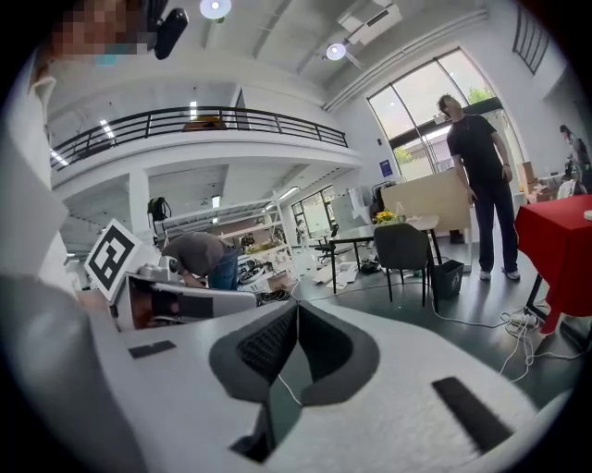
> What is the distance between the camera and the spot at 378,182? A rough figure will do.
3.8m
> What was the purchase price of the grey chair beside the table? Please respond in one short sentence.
The price of the chair cannot be determined from the photo.
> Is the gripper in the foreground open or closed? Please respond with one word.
Closed
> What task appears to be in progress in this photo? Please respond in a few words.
Unclear, possibly setting up equipment
